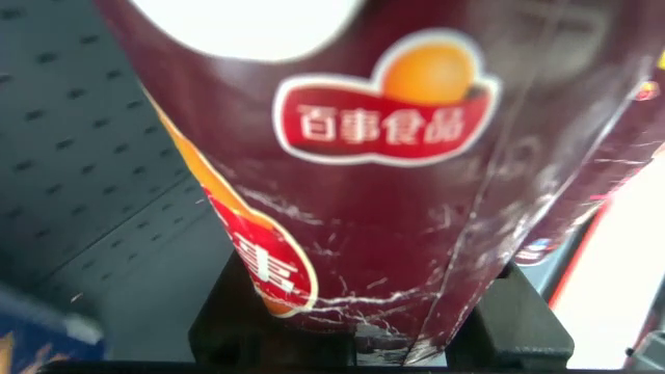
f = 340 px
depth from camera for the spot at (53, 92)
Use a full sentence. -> Seen from the camera, the spot at (53, 92) lies at a depth of 190 millimeters.
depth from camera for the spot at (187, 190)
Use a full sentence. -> Seen from the camera, the spot at (187, 190) lies at a depth of 304 millimeters.
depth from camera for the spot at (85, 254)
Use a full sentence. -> Seen from the camera, the spot at (85, 254) lies at a depth of 259 millimeters.
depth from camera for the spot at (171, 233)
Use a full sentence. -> Seen from the camera, the spot at (171, 233) lies at a depth of 318 millimeters.
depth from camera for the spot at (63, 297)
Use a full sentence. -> Seen from the camera, the spot at (63, 297) lies at a depth of 261 millimeters.
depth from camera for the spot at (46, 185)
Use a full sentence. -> Seen from the camera, the spot at (46, 185) lies at a depth of 213 millimeters.
